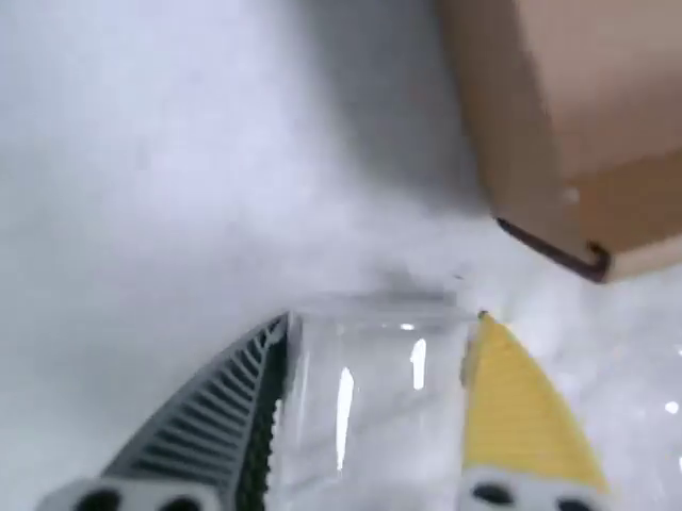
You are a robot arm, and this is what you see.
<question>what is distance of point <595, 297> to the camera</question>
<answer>~0.143 meters</answer>
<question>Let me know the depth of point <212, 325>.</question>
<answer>~0.139 meters</answer>
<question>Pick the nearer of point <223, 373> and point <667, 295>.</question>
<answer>point <223, 373></answer>
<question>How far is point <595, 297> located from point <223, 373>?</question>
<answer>~0.108 meters</answer>
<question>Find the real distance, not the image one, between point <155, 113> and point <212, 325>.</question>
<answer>~0.061 meters</answer>
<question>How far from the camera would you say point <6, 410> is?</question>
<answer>~0.143 meters</answer>
